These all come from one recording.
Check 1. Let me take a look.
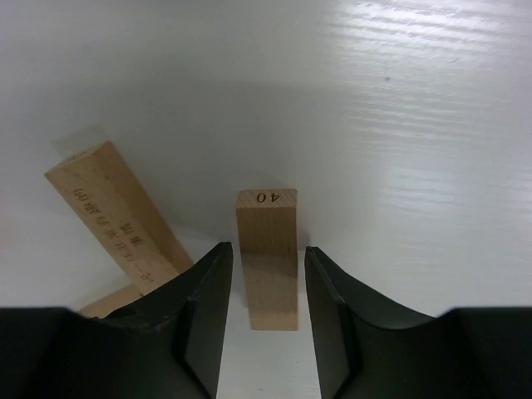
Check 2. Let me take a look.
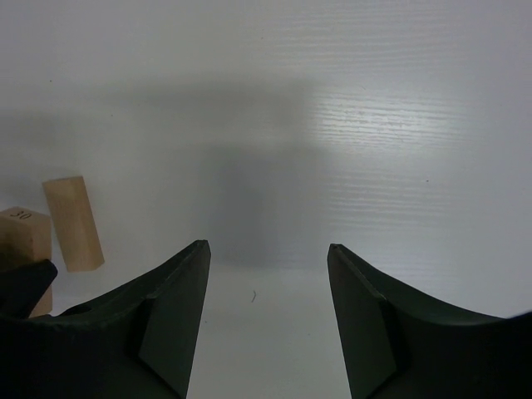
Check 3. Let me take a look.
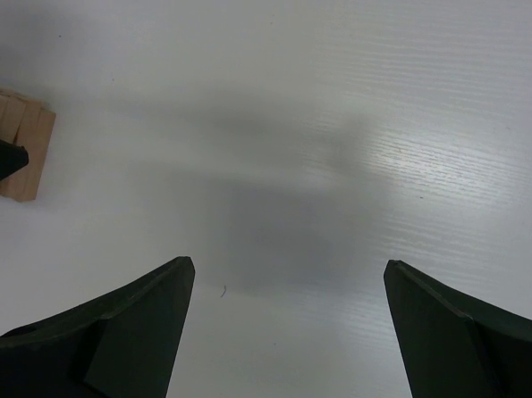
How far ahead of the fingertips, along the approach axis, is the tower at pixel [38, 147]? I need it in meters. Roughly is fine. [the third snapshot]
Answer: 0.14 metres.
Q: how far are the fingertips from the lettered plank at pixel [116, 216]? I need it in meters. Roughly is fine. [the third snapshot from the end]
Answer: 0.07 metres.
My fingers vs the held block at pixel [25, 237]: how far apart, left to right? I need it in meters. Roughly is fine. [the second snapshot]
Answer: Left 0.14 metres.
